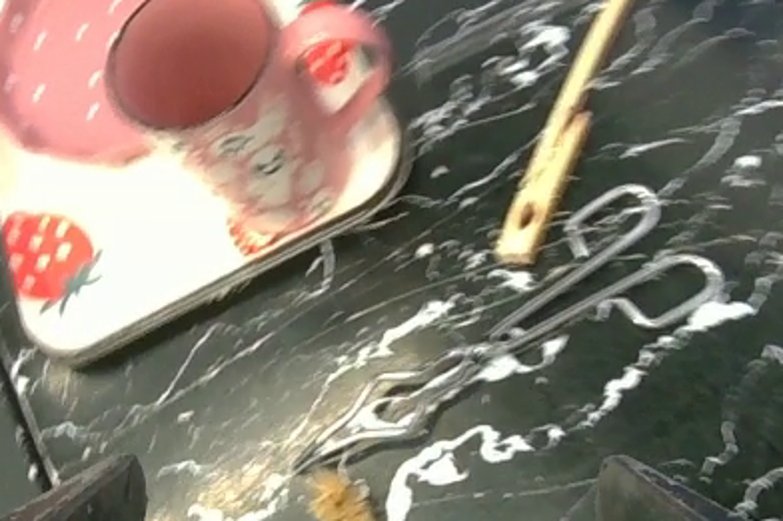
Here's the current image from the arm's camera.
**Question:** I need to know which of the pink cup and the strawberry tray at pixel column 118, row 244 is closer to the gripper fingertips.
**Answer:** pink cup

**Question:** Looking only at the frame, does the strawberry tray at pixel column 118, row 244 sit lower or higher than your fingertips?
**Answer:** higher

